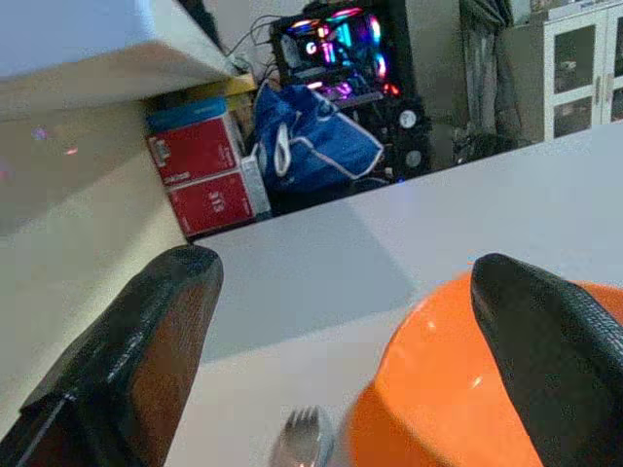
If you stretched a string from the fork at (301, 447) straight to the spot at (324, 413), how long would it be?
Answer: 3.3 centimetres
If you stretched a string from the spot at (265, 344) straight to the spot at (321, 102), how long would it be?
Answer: 65.3 centimetres
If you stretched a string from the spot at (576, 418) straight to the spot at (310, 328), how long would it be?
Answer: 36.2 centimetres
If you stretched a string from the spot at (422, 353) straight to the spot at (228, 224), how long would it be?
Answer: 62.6 centimetres
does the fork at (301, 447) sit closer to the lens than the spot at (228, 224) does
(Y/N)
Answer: Y
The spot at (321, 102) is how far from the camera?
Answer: 90.8 centimetres
